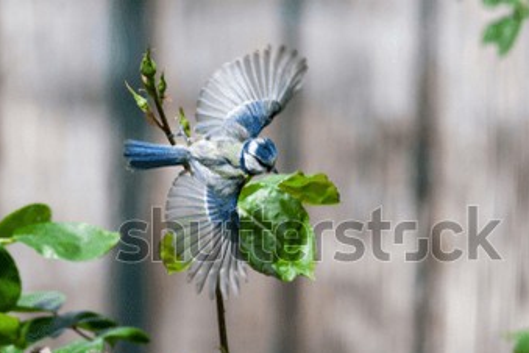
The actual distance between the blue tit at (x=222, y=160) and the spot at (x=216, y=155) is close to 0.5cm.
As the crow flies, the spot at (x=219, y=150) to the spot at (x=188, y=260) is 8.0cm.
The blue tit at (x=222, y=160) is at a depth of 109.9cm.
